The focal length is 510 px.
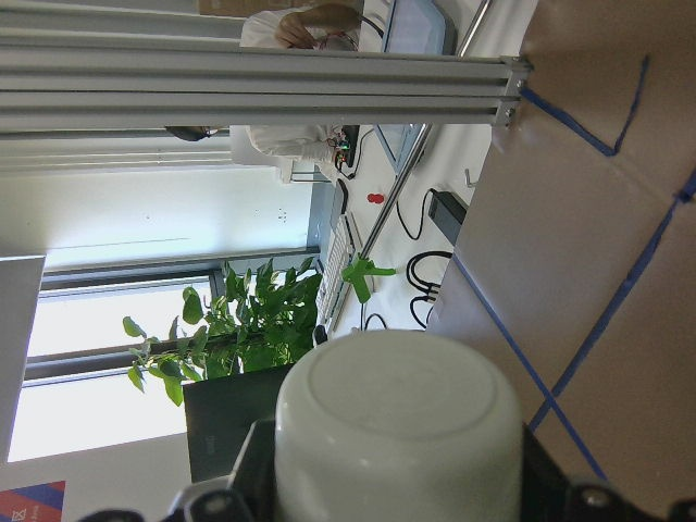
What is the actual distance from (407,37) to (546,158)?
18.09 inches

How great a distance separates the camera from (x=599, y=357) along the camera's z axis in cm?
47.0

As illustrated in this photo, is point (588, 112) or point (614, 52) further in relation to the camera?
point (588, 112)

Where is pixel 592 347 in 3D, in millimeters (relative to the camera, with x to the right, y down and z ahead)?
(229, 82, 478)

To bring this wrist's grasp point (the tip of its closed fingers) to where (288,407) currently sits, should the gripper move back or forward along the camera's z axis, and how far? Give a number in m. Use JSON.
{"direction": "back", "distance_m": 0.046}

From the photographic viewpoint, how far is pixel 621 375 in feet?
1.466

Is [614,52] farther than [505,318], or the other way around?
[505,318]

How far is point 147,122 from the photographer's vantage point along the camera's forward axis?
430 millimetres

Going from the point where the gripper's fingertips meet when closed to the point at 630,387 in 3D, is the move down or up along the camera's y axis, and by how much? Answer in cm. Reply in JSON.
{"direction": "down", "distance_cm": 5.3}

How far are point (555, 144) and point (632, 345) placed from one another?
202 millimetres

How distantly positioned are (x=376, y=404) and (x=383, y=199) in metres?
0.998

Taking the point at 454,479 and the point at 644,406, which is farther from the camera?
the point at 644,406

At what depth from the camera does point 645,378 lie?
0.424m

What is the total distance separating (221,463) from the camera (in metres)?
1.201

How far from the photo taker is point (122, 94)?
409 mm

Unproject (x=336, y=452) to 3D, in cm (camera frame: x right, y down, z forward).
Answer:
(-0.3, 3.8, 10.1)

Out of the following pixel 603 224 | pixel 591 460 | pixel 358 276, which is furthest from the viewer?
pixel 358 276

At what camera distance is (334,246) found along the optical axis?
138.2 cm

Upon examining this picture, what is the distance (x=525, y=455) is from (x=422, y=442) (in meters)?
0.043

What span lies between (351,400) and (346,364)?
0.044ft

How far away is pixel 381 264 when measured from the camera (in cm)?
115.4

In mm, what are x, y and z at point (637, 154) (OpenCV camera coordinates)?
(235, -87, 412)

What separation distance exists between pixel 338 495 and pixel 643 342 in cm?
40.7

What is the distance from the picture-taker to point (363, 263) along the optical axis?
3.350 feet

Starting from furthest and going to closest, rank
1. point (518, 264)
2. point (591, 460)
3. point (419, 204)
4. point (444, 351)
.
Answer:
1. point (419, 204)
2. point (518, 264)
3. point (591, 460)
4. point (444, 351)

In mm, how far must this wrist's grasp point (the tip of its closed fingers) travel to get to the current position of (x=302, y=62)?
370

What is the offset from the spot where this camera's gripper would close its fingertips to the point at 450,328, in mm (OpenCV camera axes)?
(132, 40, 565)
